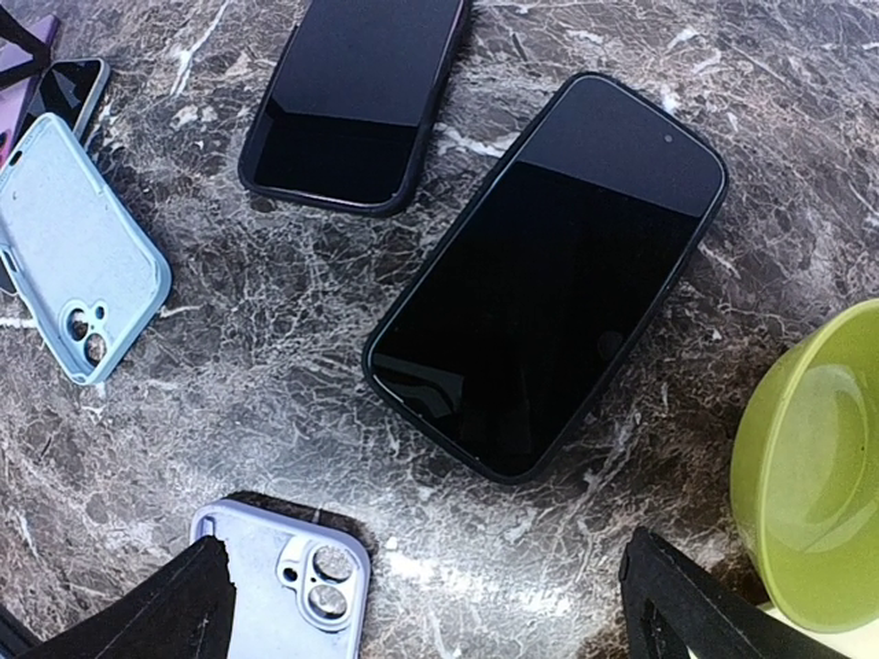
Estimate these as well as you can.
the black phone width across (centimetres) = 7
measured depth of the black phone (centimetres) = 16
